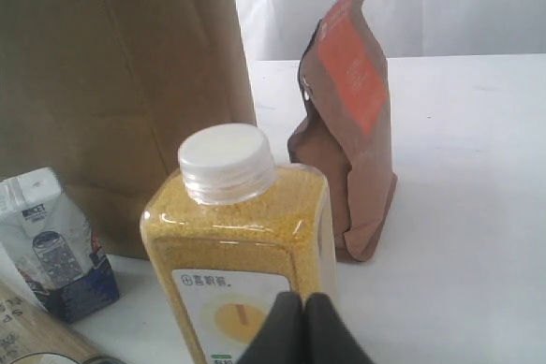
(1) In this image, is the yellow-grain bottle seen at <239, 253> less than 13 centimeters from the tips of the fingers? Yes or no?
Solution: yes
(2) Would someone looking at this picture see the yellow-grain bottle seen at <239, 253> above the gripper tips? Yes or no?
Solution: yes
